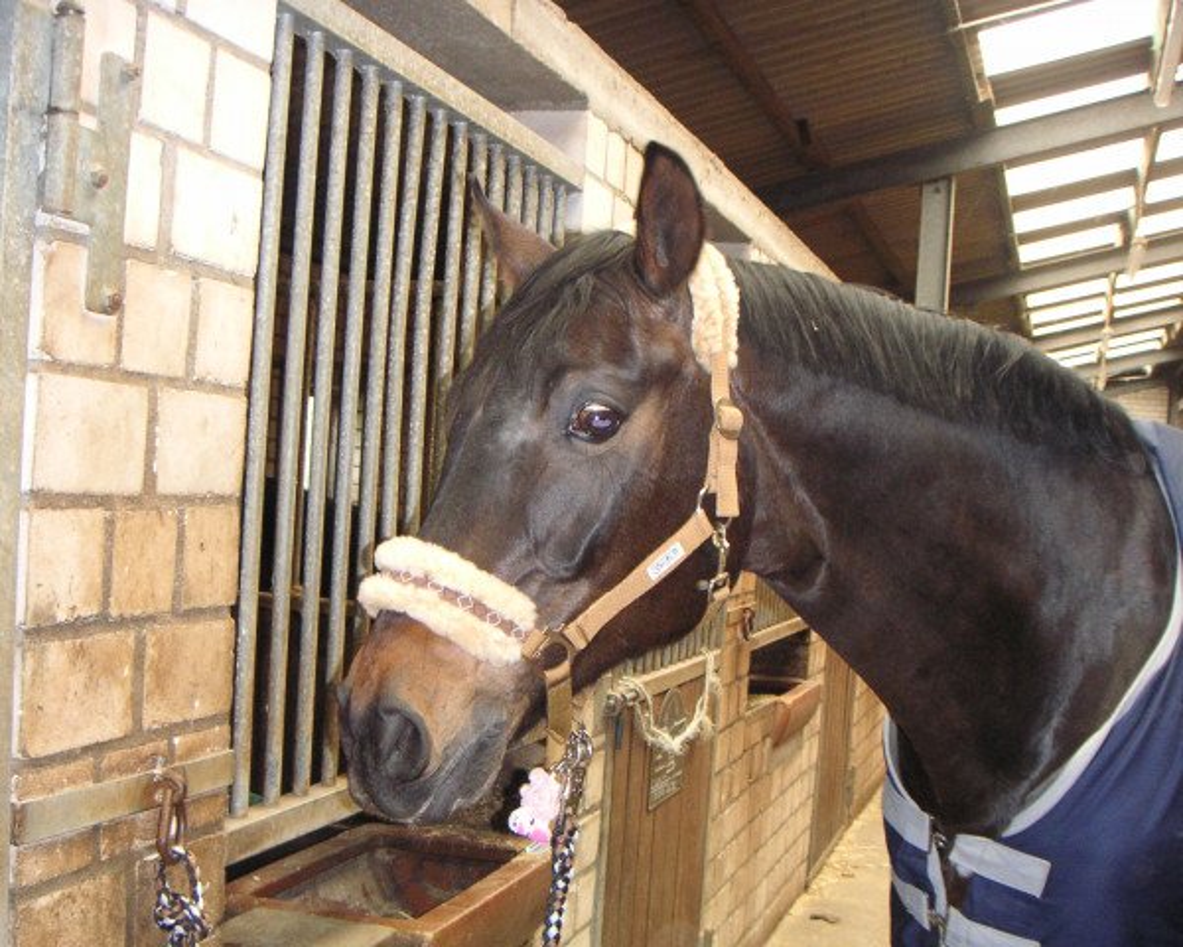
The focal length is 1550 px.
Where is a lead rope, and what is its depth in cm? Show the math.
Pixel: (566, 831)
Edge pixels: (551, 946), (580, 725)
Size in the image = √((580 − 551)² + (946 − 725)²) = 223 px
True size ≈ 21.0 cm
Distance from the camera = focal length × true size / size in the image = 1550 × 21.0 / 223 = 146.0 cm
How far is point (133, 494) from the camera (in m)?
1.290
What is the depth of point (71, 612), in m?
1.237
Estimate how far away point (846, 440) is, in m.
1.430
